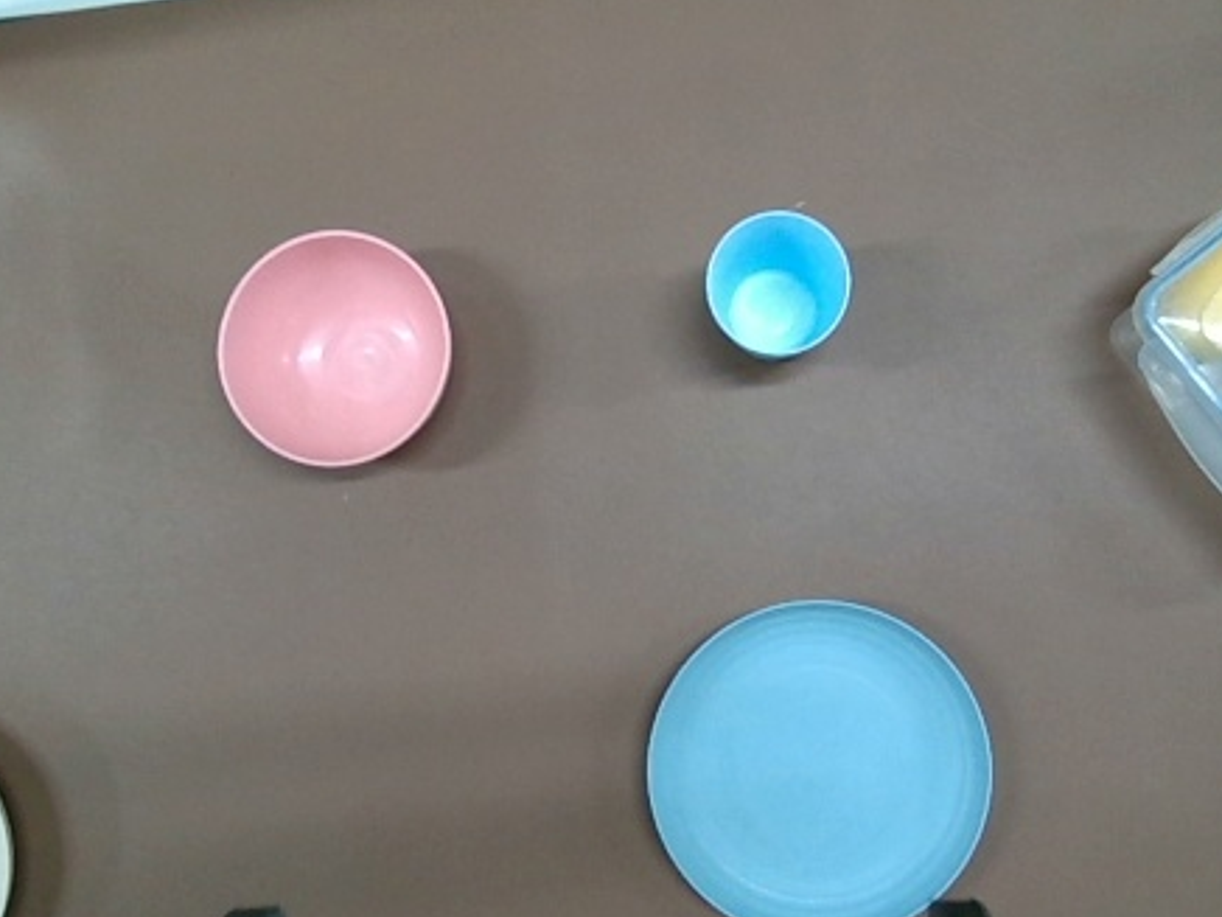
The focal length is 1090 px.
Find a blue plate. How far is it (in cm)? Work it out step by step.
Location: (819, 755)
Endpoints: (648, 771), (990, 771)
Span in the image = 990 − 648 = 342 px
True span ≈ 20.1 cm
Distance from the camera = focal length × true span / span in the image = 1090 × 20.1 / 342 = 64.1 cm
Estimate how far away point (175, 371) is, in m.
0.68
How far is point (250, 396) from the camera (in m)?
0.62
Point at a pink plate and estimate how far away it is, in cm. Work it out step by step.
Location: (332, 337)
Endpoints: (253, 267), (416, 430)
Span in the image = √((416 − 253)² + (430 − 267)²) = 231 px
True span ≈ 12.9 cm
Distance from the camera = focal length × true span / span in the image = 1090 × 12.9 / 231 = 60.9 cm
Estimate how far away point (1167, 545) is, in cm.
64.3
